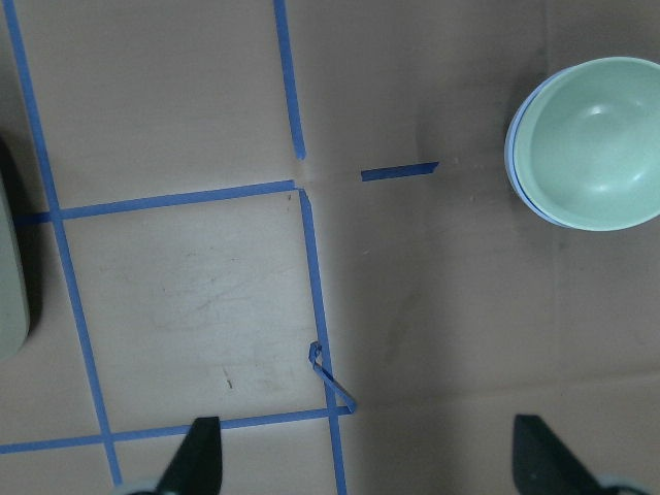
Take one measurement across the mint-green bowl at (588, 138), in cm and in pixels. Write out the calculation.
Real span ≈ 13.5 cm
Edge pixels: (586, 63), (586, 229)
Apparent span = 229 - 63 = 166 px
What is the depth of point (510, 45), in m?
0.436
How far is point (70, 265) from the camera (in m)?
0.468
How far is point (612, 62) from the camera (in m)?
0.372
